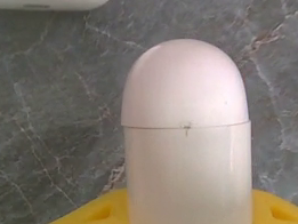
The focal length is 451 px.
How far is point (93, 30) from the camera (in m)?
0.158
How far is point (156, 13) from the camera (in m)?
0.173
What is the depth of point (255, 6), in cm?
20.1
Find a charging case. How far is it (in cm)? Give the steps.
Pixel: (187, 168)
Edges: (125, 174), (252, 164)
Apparent span = √((252 - 125)² + (174 - 164)²) = 127 px
True span ≈ 2.0 cm
Distance from the camera = focal length · true span / apparent span = 451 · 2.0 / 127 = 7.1 cm
